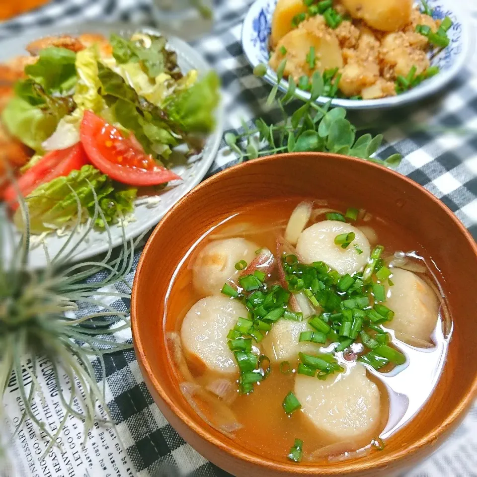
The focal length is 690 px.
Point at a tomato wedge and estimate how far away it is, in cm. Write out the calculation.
Location: (120, 154)
Opposite edges: (81, 126), (163, 183)
Apparent size = √((163 − 81)² + (183 − 126)²) = 100 px
True size ≈ 4.8 cm
Depth = focal length × true size ÷ apparent size = 690 × 4.8 ÷ 100 = 33.1 cm
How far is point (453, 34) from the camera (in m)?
0.356
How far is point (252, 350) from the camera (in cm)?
24.5
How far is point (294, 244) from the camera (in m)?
0.268
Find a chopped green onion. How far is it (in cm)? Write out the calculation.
Location: (372, 262)
Opposite edges: (363, 280), (380, 245)
Apparent size = √((380 − 363)² + (280 − 245)²) = 39 px
True size ≈ 1.5 cm
Depth = focal length × true size ÷ apparent size = 690 × 1.5 ÷ 39 = 26.5 cm
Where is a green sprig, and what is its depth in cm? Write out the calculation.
Location: (306, 129)
Opposite edges: (226, 133), (400, 156)
Apparent size = √((400 − 226)² + (156 − 133)²) = 176 px
True size ≈ 8.1 cm
Depth = focal length × true size ÷ apparent size = 690 × 8.1 ÷ 176 = 31.8 cm
